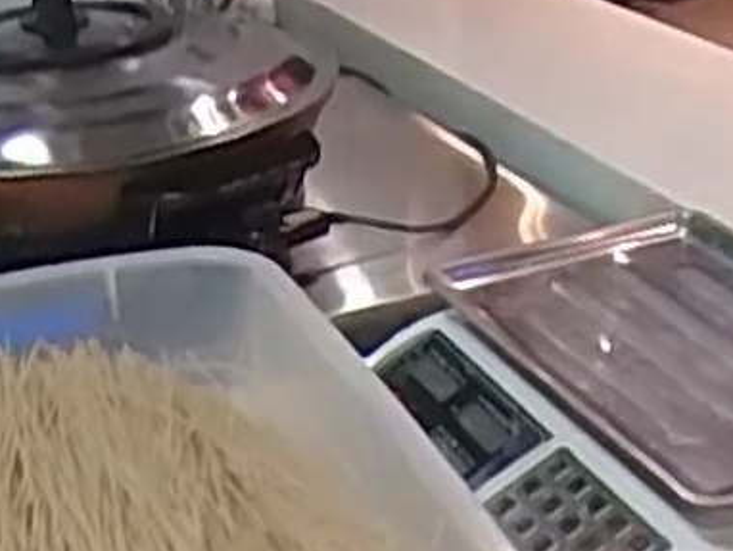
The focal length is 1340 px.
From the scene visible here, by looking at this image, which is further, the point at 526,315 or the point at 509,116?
the point at 509,116

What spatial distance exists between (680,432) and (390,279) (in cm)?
47.1

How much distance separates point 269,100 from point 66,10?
0.670ft

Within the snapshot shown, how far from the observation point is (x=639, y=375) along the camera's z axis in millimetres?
858

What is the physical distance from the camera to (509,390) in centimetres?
86.5

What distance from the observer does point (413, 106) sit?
1.540 metres

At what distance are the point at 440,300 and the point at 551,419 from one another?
0.588 feet

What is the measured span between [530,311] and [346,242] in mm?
353

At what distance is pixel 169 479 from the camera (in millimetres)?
585

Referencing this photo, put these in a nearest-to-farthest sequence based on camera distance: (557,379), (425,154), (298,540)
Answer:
(298,540) → (557,379) → (425,154)

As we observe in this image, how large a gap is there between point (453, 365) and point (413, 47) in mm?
756

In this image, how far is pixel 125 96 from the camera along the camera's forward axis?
1136mm

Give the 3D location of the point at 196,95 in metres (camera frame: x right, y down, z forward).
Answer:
(-0.153, -0.161, 1.217)

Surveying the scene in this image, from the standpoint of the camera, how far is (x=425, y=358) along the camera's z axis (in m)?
0.941

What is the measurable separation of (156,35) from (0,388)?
66.4cm

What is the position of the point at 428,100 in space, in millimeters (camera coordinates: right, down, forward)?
(70, -195, 1526)

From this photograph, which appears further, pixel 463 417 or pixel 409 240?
pixel 409 240

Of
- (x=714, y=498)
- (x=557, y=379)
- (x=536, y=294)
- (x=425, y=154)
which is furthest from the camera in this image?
(x=425, y=154)

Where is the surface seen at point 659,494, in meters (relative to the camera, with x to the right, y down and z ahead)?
(0.165, 0.123, 0.753)

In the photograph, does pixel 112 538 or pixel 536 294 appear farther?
pixel 536 294

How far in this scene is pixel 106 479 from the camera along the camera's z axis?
1.905ft

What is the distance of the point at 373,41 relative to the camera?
164.4 centimetres

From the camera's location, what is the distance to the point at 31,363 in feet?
2.315
